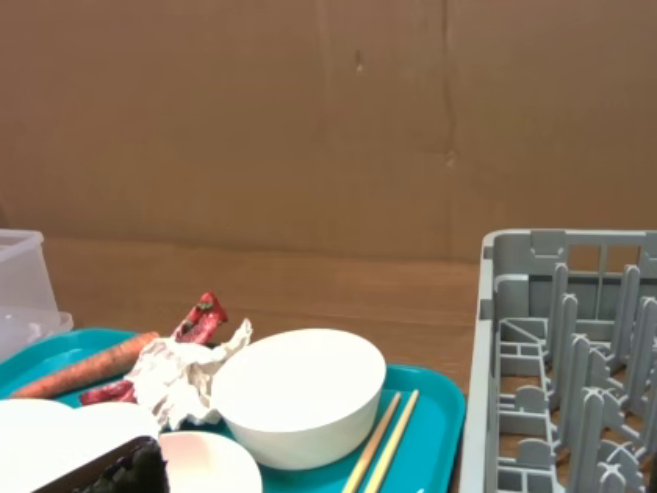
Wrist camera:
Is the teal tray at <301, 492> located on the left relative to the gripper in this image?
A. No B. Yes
B. Yes
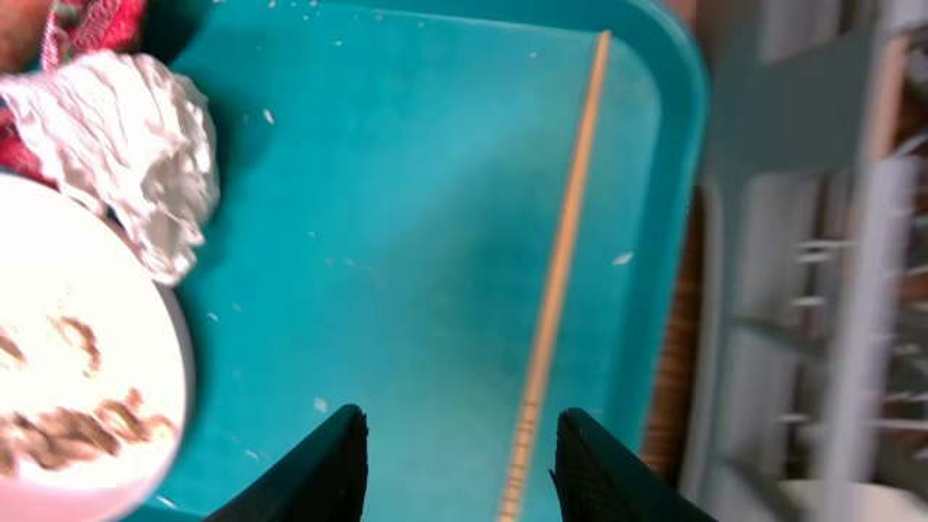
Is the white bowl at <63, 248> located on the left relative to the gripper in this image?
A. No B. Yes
B. Yes
